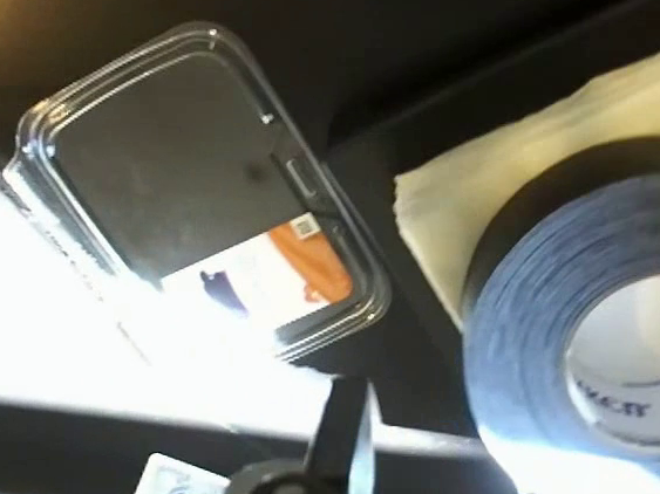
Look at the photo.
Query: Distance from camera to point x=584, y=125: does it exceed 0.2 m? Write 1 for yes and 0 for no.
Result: 1
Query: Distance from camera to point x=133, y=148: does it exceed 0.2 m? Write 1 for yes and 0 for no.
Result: 1
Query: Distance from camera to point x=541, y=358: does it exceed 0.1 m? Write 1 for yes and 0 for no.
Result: 1
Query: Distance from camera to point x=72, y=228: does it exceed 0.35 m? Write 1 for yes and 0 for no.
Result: 1
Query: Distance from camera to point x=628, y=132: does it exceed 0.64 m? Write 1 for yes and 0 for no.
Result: 0
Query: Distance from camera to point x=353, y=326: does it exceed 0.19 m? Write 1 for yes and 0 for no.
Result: 1
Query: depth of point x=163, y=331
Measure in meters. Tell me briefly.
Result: I'd estimate 0.479 m.
